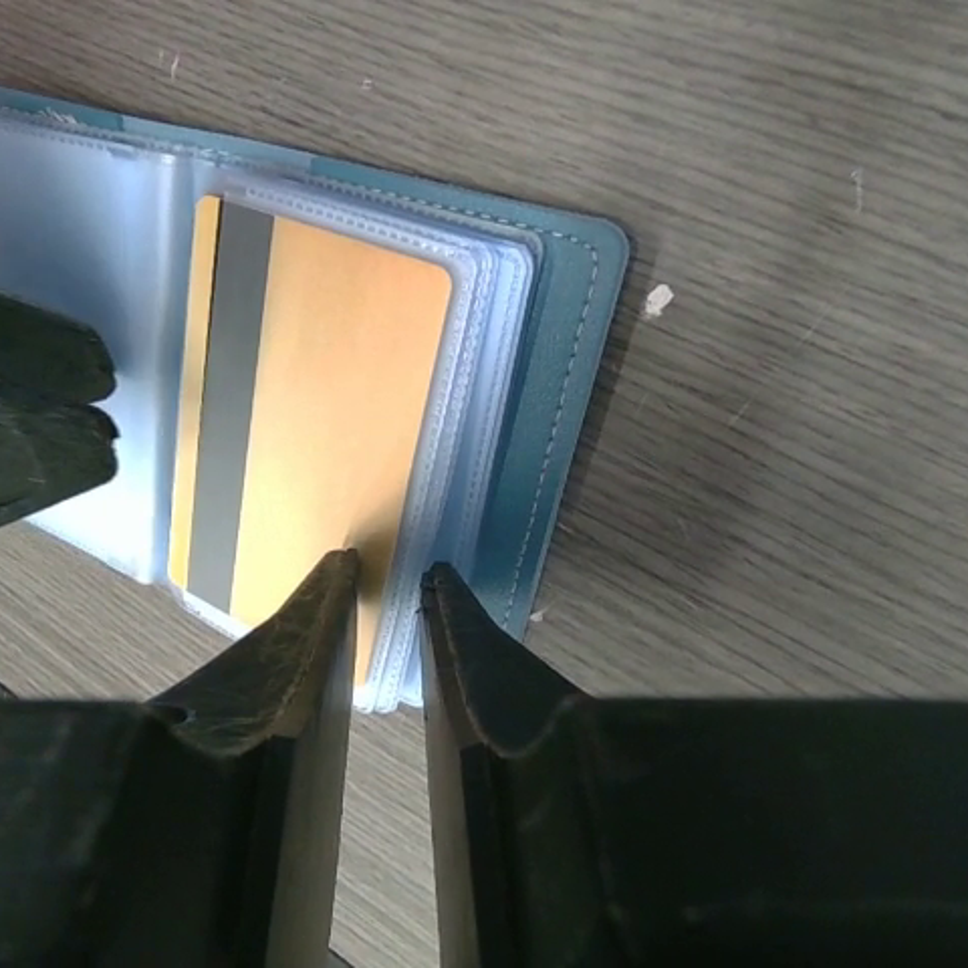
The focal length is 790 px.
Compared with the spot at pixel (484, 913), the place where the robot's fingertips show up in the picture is higher.
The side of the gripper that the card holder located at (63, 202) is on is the left.
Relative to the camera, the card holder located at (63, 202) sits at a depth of 157 mm.
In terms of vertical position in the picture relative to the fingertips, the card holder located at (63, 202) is further up.
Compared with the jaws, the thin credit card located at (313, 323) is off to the left.
